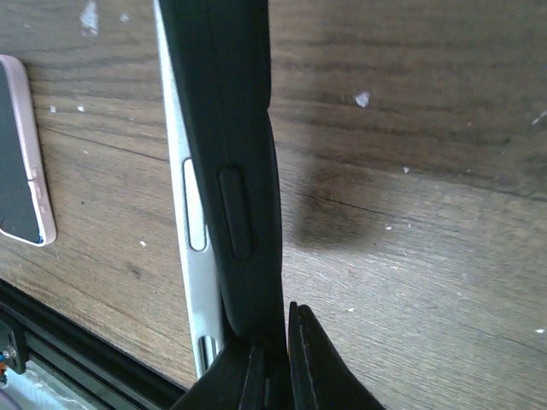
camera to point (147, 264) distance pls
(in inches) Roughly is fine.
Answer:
9 in
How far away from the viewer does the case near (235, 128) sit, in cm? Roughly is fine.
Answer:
5 cm
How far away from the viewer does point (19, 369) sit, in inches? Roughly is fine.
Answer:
15 in
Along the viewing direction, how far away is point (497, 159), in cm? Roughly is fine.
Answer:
12 cm
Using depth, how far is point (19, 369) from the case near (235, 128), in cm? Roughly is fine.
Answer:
48 cm
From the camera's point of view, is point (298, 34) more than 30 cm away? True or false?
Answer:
false
